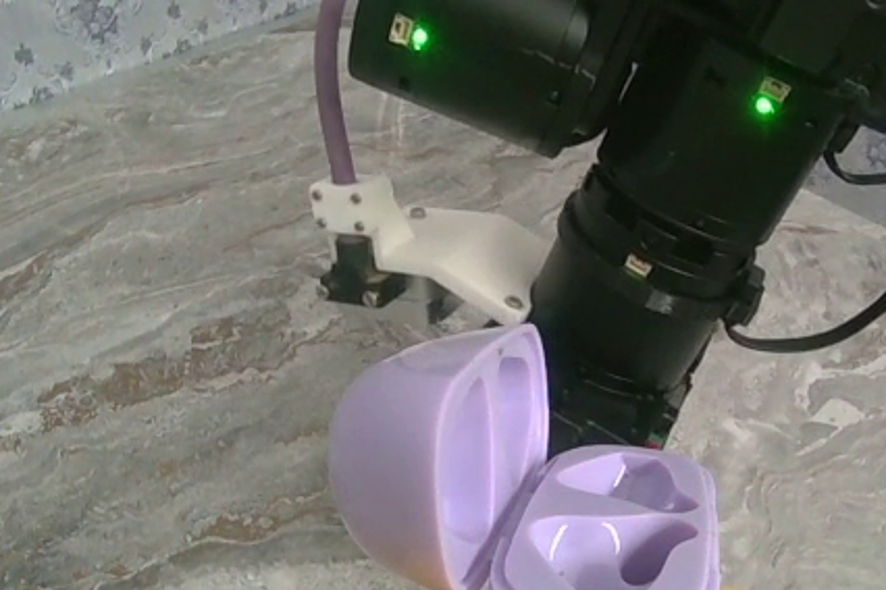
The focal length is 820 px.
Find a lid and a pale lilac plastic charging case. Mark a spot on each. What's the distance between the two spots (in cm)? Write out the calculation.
Lid: at (437, 435), depth ≈ 6.8 cm
Pale lilac plastic charging case: at (595, 539), depth ≈ 7.5 cm
Difference in the image plane ≈ 1.7 cm
Depth difference = 7.5 - 6.8 = 0.7 cm
Total distance = sqrt(difference in the image plane^2 + depth difference^2) = sqrt(1.7^2 + 0.7^2) = 1.8 cm
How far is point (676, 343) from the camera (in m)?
0.228
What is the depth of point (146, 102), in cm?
52.6
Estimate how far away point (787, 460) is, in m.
0.426
